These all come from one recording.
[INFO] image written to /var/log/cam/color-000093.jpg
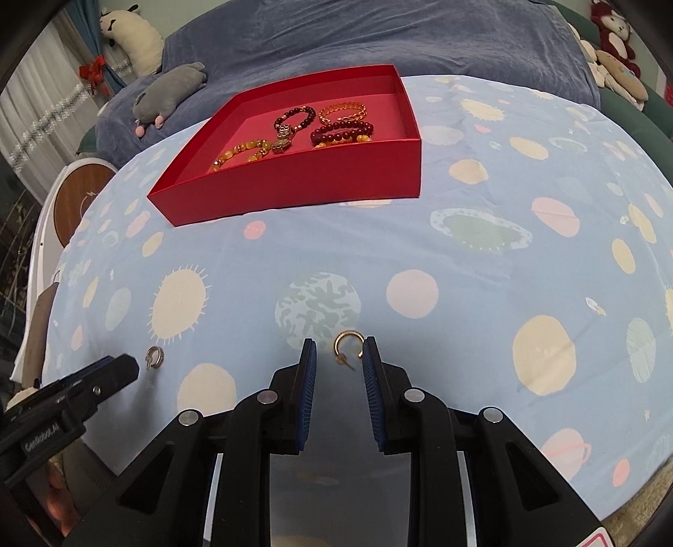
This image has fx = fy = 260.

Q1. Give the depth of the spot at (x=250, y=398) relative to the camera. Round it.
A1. 7 cm

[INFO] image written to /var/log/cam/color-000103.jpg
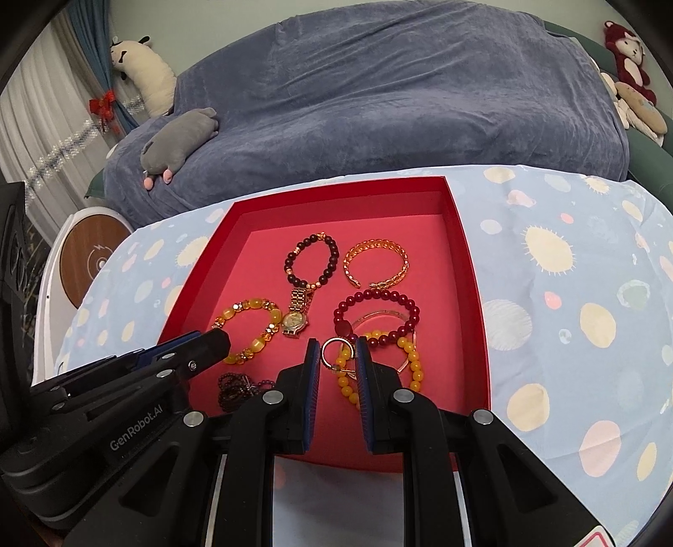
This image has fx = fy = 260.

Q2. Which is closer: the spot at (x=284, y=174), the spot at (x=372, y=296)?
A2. the spot at (x=372, y=296)

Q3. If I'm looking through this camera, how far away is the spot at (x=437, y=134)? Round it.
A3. 61 cm

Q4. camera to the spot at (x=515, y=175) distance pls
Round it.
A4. 28 cm

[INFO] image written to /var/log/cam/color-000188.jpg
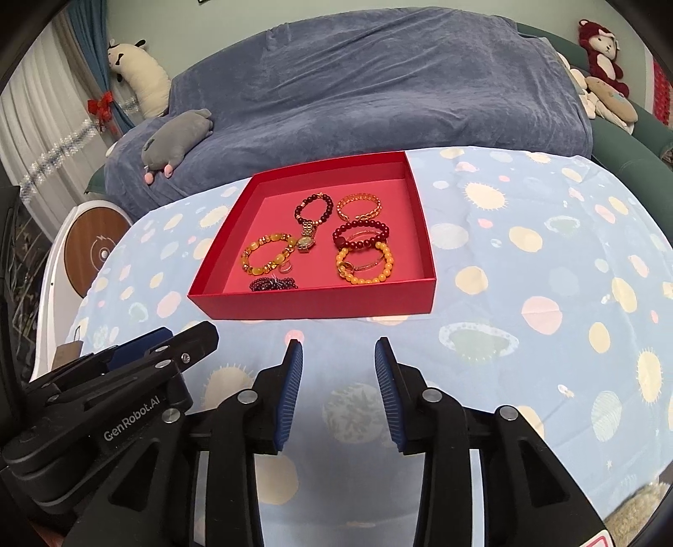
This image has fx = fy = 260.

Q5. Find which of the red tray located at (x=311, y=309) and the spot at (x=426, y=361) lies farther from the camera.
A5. the red tray located at (x=311, y=309)

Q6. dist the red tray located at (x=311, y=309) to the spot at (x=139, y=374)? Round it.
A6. 17 cm

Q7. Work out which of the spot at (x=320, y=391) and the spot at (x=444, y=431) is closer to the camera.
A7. the spot at (x=444, y=431)

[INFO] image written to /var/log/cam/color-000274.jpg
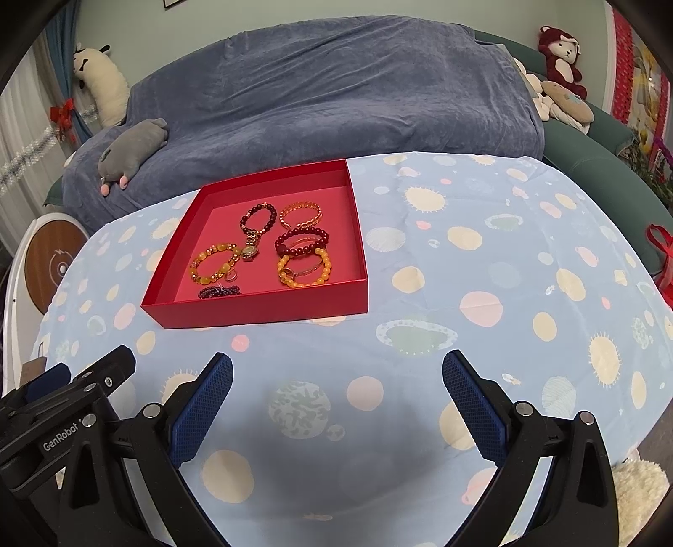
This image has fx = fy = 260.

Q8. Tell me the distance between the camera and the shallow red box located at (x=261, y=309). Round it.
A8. 23 cm

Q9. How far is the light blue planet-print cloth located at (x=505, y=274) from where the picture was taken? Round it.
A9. 26 cm

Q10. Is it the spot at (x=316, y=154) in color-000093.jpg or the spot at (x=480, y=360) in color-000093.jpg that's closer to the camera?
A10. the spot at (x=480, y=360) in color-000093.jpg

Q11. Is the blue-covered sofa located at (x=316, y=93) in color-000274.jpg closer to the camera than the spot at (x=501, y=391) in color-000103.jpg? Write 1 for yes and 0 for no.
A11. 0

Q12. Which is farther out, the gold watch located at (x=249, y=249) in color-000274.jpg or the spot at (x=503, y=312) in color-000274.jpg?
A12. the gold watch located at (x=249, y=249) in color-000274.jpg

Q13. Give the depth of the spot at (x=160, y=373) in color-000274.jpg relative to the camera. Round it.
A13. 22 cm

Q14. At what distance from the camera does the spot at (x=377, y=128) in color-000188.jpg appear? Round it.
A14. 75 cm

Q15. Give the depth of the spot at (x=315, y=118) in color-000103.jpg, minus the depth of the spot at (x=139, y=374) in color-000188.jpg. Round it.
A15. 67 cm

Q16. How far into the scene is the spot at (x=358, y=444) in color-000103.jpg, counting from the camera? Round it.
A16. 15 cm

